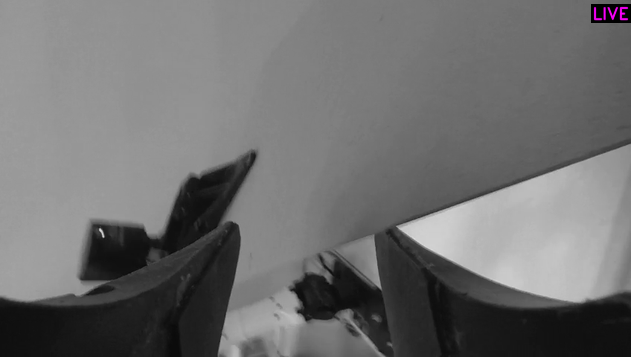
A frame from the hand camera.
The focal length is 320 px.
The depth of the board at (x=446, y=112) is 13.0 cm.
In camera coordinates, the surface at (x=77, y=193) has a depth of 68.5 cm.
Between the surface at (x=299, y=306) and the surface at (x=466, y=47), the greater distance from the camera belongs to the surface at (x=299, y=306).
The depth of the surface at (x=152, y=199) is 76.2 cm.
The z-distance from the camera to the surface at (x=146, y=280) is 7.9 cm.
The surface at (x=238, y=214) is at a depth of 27.5 cm.
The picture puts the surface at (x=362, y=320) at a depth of 66.2 cm.
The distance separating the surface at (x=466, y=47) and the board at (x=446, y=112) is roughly 3.1 cm.
